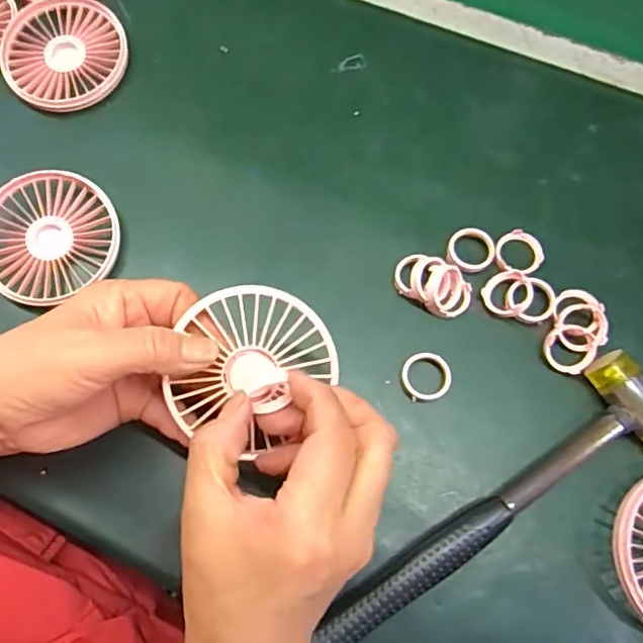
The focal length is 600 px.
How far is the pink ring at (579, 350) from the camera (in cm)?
34.8
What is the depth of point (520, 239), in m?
0.363
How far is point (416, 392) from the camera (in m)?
0.344
